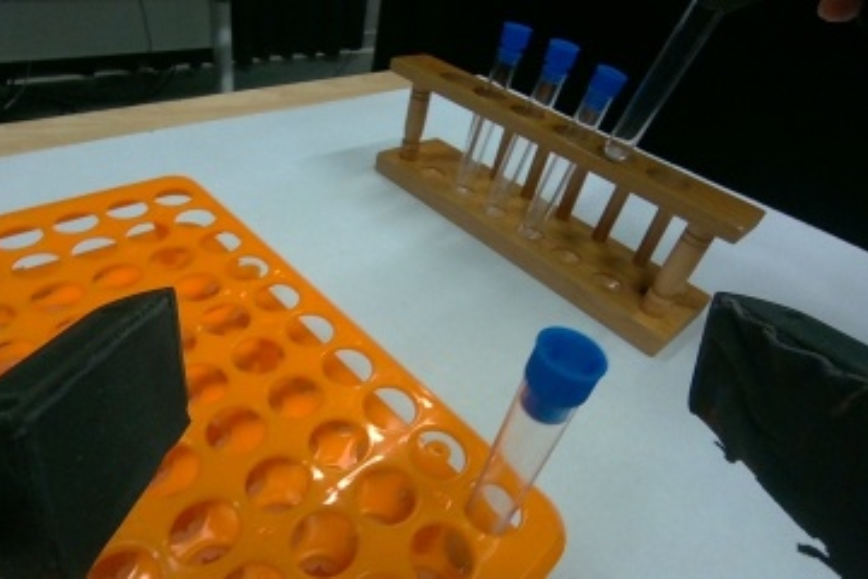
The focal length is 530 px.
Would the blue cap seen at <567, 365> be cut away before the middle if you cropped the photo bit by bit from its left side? No.
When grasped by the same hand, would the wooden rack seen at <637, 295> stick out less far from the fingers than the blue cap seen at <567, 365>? No.
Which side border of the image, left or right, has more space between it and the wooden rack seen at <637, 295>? Left.
